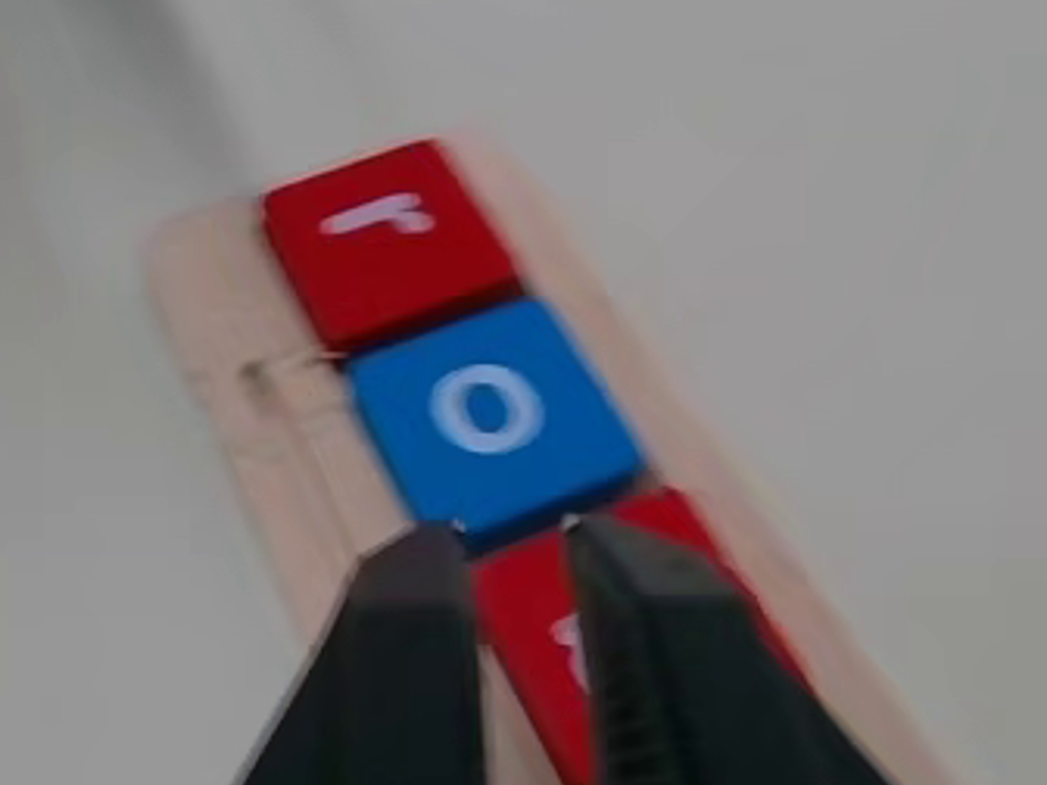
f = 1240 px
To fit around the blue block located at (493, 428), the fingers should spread thirty-two millimetres.
